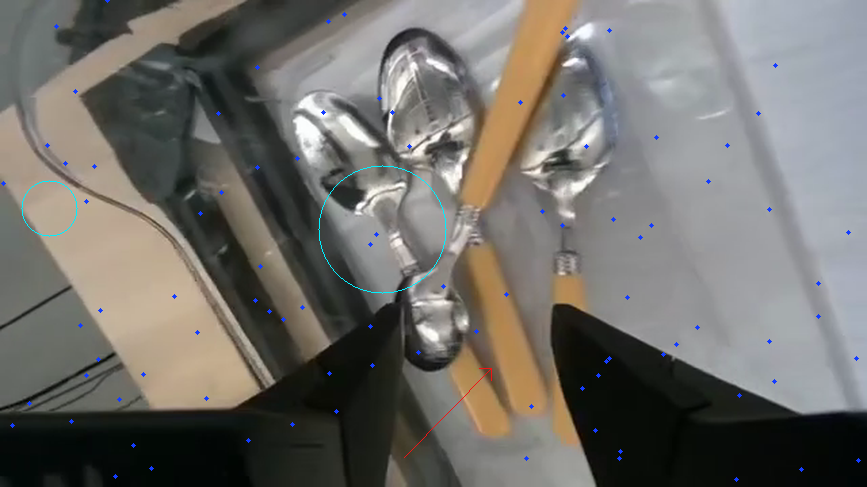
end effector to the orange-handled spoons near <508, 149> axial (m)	0.068
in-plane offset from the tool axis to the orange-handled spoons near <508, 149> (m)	right 0.016, up 0.034
